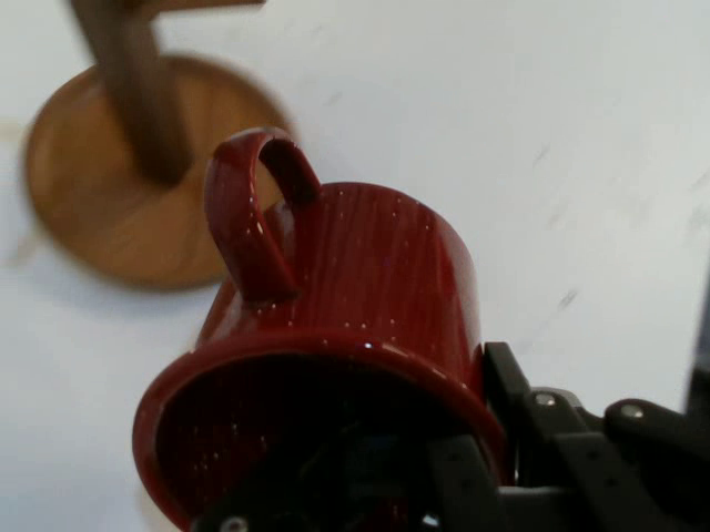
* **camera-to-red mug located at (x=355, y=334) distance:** 5.0 inches
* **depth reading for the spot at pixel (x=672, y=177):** 16.2 inches
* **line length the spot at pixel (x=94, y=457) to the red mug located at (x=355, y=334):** 9.4 inches
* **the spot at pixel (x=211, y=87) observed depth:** 15.7 inches
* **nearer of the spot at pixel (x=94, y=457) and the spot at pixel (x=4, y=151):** The spot at pixel (x=94, y=457)
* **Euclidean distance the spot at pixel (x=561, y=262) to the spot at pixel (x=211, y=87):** 9.0 inches
